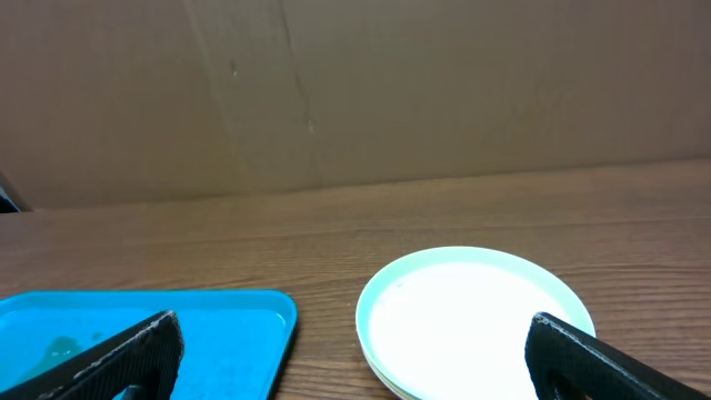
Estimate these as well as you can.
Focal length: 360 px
**Guess how far the brown cardboard wall at pixel x=389, y=90 is from the lens. Give it in inches. Roughly is fine. Number only.**
22

**Is point x=414, y=172 farther from the camera than point x=86, y=171, or is it the other way around?**
point x=86, y=171

**How much distance separates the camera from point x=167, y=240? Give it in inches. Roughly is fine. Number only.**
22

